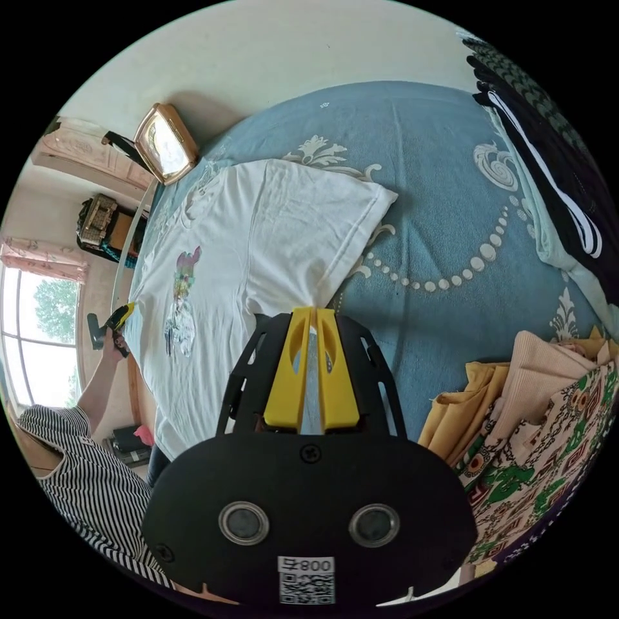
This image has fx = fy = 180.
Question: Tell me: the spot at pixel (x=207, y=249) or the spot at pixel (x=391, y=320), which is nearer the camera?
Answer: The spot at pixel (x=391, y=320).

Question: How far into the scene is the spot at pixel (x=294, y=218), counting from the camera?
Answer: 0.261 m.

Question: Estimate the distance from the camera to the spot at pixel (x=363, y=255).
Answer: 0.214 m.

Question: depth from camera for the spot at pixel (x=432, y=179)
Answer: 0.174 m.

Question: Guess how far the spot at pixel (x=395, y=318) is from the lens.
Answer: 0.189 m.

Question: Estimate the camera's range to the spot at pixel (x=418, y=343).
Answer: 0.175 m.

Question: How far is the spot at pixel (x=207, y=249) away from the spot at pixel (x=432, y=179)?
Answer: 0.452 m.

